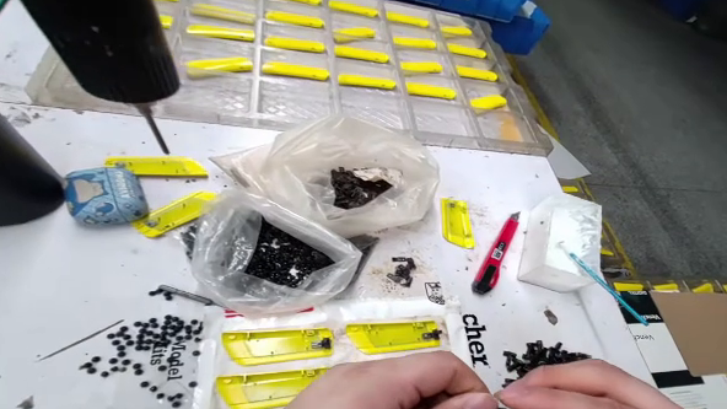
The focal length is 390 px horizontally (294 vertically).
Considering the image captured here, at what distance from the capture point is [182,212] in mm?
351

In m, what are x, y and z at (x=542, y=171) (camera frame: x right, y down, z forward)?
(0.229, -0.056, 0.485)

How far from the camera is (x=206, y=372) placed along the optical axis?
0.262 m

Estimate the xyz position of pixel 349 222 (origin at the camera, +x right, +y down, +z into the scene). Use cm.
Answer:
(-1.0, 2.1, 33.6)

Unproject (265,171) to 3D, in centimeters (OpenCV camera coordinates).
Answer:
(-7.9, -3.3, 34.7)

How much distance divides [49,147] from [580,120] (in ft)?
7.207

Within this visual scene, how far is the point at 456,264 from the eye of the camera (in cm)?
36.1

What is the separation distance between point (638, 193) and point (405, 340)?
6.278 ft

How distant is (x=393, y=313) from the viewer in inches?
12.30

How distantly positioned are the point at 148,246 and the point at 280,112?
0.242 meters

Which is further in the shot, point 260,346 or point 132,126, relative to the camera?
point 132,126

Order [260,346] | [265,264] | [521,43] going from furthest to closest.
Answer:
[521,43]
[265,264]
[260,346]

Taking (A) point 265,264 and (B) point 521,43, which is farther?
(B) point 521,43

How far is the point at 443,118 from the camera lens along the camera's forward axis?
1.747ft

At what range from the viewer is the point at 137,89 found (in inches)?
6.57

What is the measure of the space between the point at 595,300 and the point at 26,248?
49.2 cm

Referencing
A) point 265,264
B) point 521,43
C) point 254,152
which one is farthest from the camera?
point 521,43

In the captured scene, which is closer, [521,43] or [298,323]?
[298,323]

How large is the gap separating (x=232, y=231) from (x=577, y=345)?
334 millimetres

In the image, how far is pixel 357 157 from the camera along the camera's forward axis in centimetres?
42.4

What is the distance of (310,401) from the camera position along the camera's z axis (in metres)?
0.159

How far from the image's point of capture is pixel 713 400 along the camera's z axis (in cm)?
48.3

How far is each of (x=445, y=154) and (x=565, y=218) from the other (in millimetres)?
170
